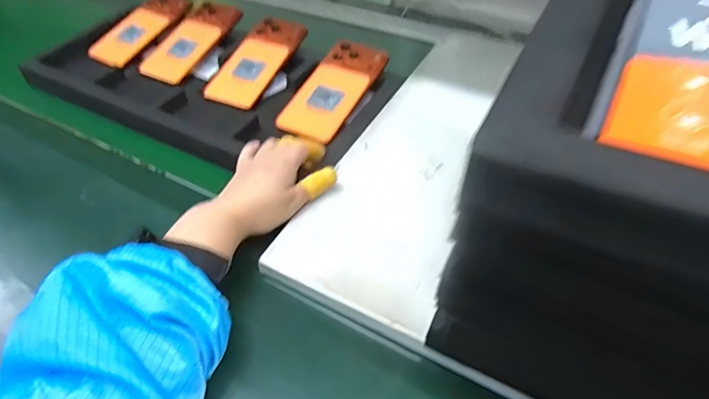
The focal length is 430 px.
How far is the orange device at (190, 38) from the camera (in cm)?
61.8
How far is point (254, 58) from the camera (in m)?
0.565
